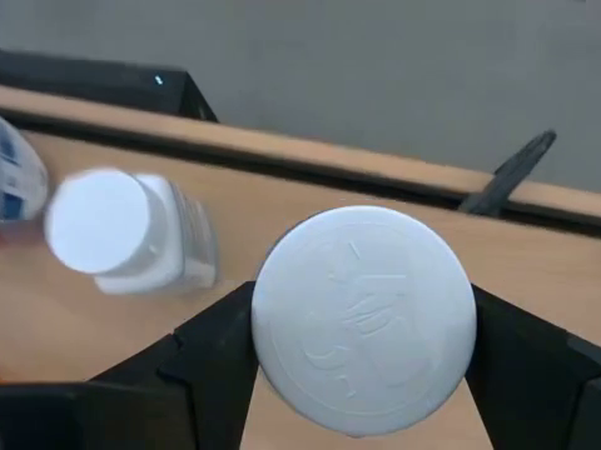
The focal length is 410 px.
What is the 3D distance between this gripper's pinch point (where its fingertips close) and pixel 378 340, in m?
0.02

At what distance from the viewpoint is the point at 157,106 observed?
0.71 meters

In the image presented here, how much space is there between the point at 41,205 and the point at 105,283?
0.328 ft

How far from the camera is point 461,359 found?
0.281ft

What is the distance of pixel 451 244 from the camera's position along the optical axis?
222mm

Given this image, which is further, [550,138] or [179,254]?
[550,138]

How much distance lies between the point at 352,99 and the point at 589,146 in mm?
705

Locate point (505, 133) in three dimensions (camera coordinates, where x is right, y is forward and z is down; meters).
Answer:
(0.603, 1.155, -0.270)

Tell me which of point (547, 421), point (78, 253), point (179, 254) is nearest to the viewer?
point (547, 421)

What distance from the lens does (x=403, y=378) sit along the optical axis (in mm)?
86

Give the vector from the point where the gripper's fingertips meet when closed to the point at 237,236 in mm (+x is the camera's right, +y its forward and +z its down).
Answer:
(-52, 125, -13)

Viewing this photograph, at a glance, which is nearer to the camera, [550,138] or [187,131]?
[550,138]

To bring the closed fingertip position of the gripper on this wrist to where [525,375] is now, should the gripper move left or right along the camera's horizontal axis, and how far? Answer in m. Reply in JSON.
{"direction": "right", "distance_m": 0.024}

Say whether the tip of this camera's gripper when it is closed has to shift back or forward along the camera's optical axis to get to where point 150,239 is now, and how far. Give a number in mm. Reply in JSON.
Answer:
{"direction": "forward", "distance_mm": 44}

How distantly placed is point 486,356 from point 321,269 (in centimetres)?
4.0

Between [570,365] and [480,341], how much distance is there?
0.03 metres

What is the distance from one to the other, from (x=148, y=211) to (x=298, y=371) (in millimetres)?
92

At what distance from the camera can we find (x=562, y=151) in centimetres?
112.8

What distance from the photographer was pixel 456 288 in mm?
87

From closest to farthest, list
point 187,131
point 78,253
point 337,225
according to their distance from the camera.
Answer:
point 337,225
point 78,253
point 187,131

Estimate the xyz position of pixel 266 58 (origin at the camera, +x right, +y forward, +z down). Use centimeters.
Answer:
(-10.5, 126.9, -52.1)

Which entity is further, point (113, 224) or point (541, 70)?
point (541, 70)

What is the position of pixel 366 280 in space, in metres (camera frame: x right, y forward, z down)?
(0.015, 0.089, 0.012)

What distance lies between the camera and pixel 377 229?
91 millimetres

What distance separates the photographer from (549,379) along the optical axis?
64 millimetres

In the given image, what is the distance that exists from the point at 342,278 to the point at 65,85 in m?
0.82

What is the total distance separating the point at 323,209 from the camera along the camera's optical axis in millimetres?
231
